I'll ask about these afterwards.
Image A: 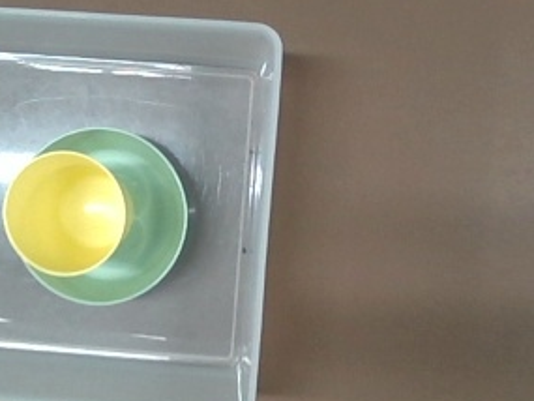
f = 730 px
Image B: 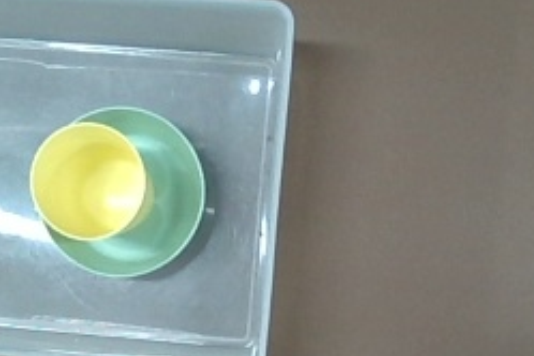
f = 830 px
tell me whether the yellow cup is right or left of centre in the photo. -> left
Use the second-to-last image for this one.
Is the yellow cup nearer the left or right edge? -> left
